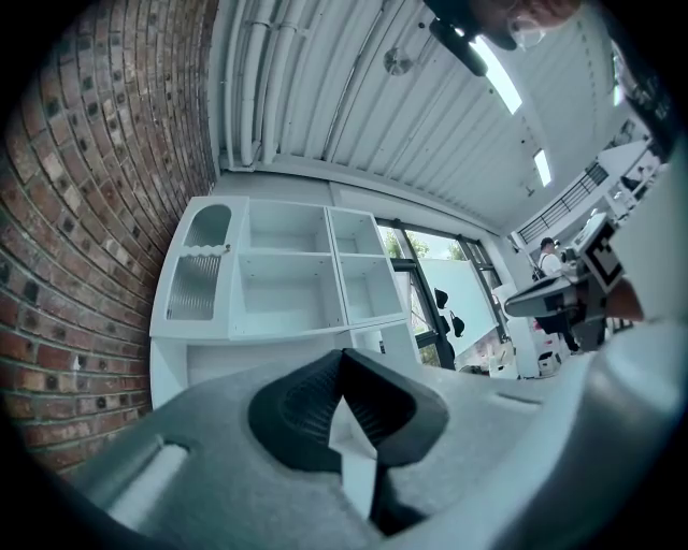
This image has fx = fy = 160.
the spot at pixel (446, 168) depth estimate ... 174.3 cm
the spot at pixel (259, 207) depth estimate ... 74.3 cm
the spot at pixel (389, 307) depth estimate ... 77.3 cm
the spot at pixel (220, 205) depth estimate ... 61.0 cm
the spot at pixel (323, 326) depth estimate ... 78.0 cm
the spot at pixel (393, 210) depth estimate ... 197.2 cm
